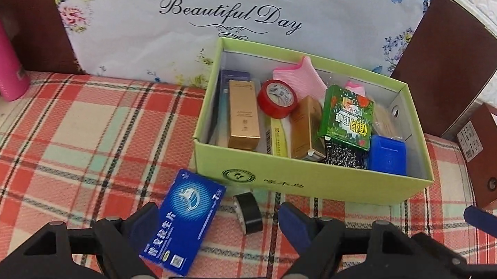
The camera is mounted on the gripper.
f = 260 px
Question: Does the width of the red tape roll at x=277, y=98 exceed 4 inches?
Answer: No

Question: To get to the blue tablet box at x=190, y=205, does the red tape roll at x=277, y=98 need to travel up or down in the frame?
Answer: Down

Question: The red tape roll at x=277, y=98 is where the blue tablet box at x=190, y=205 has to end up. Which way does it move, left or right?
Answer: Right

Question: For reaching the black tape roll at x=246, y=206, does the red tape roll at x=277, y=98 go up or down in the picture?
Answer: Down

Question: is a 2 inches opening between the fingers too small for the black tape roll at x=246, y=206?
Answer: No

